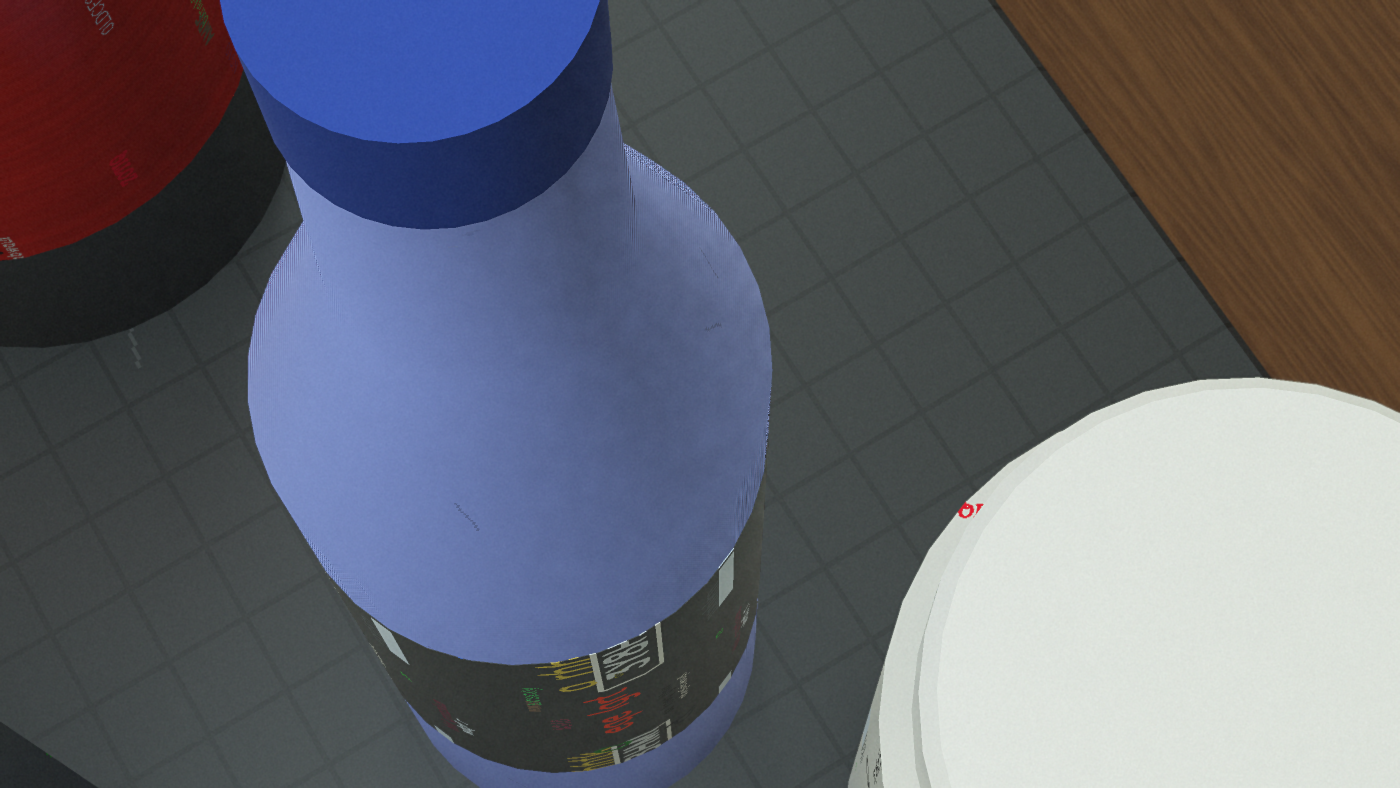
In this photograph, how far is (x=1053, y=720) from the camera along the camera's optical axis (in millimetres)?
283

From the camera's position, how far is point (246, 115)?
0.404 meters

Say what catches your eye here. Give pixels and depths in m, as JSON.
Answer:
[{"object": "bottle", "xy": [510, 385], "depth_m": 0.234}]

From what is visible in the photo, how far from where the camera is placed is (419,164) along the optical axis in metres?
0.186

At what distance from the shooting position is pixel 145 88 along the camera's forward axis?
36.3cm

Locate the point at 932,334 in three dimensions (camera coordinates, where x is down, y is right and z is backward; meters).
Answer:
(-0.010, 0.041, -0.423)

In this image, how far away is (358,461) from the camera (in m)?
0.250

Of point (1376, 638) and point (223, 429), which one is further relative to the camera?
point (223, 429)

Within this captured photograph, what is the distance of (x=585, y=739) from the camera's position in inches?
13.22

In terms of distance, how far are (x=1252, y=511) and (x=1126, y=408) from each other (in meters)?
0.020

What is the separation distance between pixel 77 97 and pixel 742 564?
0.123m

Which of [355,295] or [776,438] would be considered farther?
[776,438]

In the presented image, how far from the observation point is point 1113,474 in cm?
29.2

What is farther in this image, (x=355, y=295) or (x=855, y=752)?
(x=855, y=752)

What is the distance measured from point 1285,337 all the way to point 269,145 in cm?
101.9

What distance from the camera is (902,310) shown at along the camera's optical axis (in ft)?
1.393

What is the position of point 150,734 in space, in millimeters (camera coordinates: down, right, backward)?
(57, -91, -401)

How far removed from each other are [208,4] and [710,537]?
0.146m
